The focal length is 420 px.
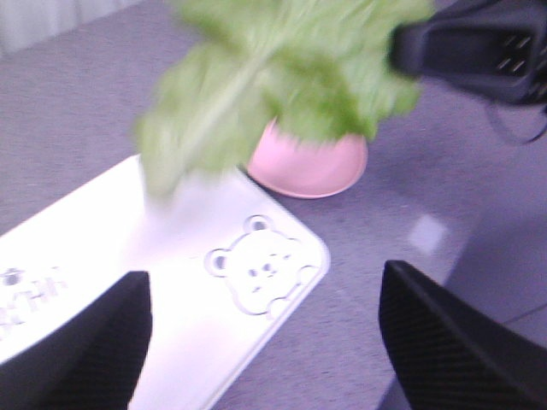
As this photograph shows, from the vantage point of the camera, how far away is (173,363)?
41.5 cm

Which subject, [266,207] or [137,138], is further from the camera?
[266,207]

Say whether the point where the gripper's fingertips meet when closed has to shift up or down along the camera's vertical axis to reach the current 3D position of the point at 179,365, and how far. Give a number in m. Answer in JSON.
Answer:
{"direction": "down", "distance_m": 0.145}

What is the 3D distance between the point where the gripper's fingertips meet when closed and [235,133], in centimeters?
9.9

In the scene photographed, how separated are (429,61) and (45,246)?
1.358ft

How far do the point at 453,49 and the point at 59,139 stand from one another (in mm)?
478

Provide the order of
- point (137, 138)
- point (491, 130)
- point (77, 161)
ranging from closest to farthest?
point (137, 138) → point (77, 161) → point (491, 130)

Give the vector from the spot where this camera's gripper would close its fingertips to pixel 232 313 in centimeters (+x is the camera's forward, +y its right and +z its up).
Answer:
(33.5, -3.3, -10.7)

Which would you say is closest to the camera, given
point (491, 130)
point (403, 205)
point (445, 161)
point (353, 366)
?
point (353, 366)

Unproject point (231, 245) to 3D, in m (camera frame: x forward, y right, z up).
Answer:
(0.500, -0.038, -0.070)

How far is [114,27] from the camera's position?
687 mm

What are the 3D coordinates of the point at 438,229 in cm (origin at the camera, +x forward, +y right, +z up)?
(58.5, 24.1, -5.9)

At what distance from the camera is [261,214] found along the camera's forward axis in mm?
531

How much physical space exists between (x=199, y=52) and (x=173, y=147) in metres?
0.05

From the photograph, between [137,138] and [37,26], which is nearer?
[137,138]

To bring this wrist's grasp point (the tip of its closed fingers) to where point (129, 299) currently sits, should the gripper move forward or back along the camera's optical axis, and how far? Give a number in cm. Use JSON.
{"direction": "back", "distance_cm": 1.9}

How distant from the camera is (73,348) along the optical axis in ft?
0.25

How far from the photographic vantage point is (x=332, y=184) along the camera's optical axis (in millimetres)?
575

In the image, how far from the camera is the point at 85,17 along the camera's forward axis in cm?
68.0

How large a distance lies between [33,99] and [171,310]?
13.65 inches

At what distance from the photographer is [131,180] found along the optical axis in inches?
20.37

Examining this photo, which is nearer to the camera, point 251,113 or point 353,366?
point 251,113

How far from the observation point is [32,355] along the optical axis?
7.4cm

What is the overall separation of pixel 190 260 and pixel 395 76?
33.0 cm

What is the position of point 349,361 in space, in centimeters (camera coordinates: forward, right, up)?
(45.7, 9.2, -18.9)

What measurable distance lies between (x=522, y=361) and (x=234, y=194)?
0.48 metres

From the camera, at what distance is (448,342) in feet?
0.28
